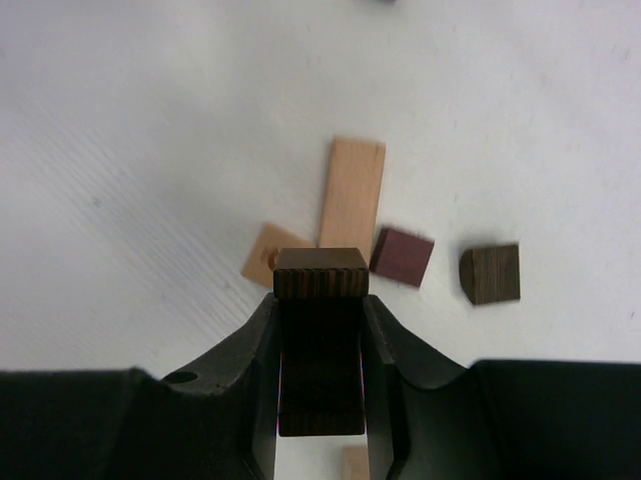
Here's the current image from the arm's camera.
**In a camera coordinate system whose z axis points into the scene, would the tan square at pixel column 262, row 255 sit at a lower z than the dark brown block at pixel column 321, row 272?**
no

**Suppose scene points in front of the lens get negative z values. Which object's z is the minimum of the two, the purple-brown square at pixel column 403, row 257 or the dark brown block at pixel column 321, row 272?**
the purple-brown square

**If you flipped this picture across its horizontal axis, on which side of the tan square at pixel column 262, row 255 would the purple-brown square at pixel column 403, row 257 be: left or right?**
right

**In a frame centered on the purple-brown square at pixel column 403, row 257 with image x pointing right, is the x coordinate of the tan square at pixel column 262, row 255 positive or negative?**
negative

